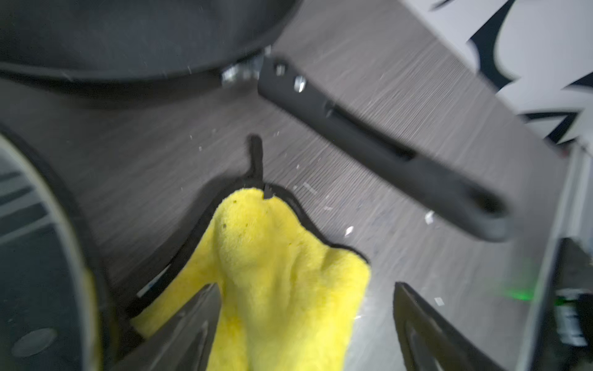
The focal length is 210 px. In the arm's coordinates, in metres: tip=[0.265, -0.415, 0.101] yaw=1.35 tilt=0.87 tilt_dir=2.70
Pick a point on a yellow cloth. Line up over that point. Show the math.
Yellow cloth: pixel (291, 282)
Spot straight below the gripper: (282, 285)
Offset right in the picture ≈ 0.008 m
Offset up in the picture ≈ 0.002 m
Picture right, in the arm's axes = (cos(yaw), sin(yaw)) = (cos(1.35), sin(1.35)) = (0.219, 0.976)
Picture up, in the arm's axes = (-sin(yaw), cos(yaw)) = (-0.976, 0.219)
Move = offset right × picture right + offset up × picture up = 0.008 × (0.219, 0.976) + 0.002 × (-0.976, 0.219) = (0.000, 0.008) m
Target = tip + move = (0.265, -0.415) + (0.000, 0.008) = (0.265, -0.407) m
Distance to move = √(0.000² + 0.008²) = 0.008 m
Lined up to begin with (within 0.02 m)? 0.008 < 0.02, so yes
